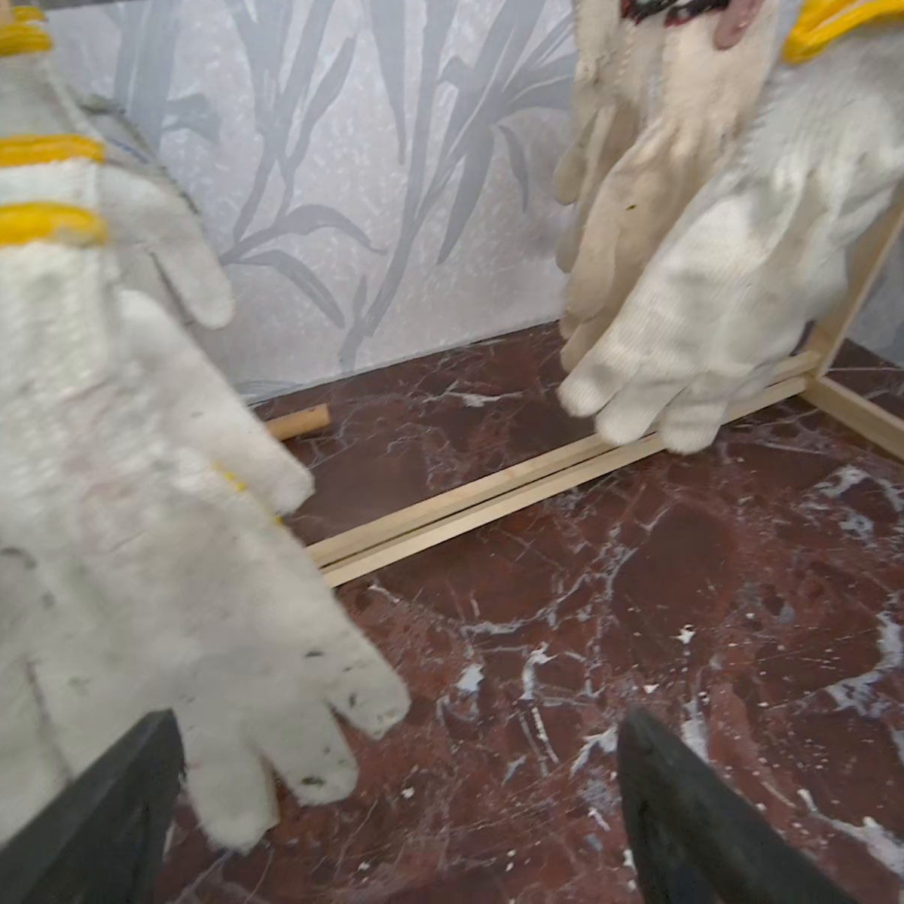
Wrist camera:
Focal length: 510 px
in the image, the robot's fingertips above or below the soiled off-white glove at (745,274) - Below
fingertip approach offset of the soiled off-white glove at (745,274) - 7 inches
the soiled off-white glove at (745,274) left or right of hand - Right
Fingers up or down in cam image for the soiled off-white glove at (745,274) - Up
